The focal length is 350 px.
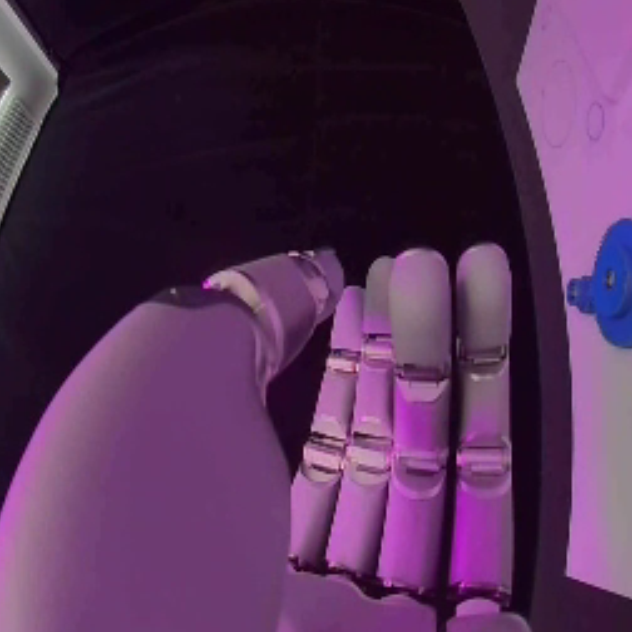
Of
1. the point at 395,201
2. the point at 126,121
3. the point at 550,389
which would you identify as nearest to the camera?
the point at 550,389

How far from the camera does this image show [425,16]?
3.219 ft

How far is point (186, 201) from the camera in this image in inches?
36.68

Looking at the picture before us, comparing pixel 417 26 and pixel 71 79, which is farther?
pixel 71 79

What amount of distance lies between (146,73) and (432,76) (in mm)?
1107

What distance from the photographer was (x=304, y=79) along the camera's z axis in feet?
3.24

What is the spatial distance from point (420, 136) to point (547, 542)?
796 mm

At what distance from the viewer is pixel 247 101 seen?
100.8 centimetres

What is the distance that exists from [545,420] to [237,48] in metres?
1.29

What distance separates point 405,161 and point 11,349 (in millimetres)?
1412

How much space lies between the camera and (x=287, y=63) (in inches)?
40.30

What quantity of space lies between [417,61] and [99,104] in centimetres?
131.2

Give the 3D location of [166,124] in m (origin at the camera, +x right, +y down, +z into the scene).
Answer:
(-0.499, -0.557, 1.066)

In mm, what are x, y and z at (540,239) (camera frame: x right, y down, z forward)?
(240, -70, 327)

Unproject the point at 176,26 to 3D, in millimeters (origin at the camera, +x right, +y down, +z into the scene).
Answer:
(-569, -1070, 1269)

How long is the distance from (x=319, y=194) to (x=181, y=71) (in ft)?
2.58

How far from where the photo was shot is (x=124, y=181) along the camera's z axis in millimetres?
1032

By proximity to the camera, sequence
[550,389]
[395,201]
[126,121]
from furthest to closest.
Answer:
[126,121] → [395,201] → [550,389]

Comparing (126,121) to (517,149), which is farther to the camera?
(126,121)

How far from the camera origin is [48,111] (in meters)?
1.42

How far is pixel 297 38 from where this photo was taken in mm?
1055

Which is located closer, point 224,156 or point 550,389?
point 550,389

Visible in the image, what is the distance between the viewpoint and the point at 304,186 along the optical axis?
86.5cm
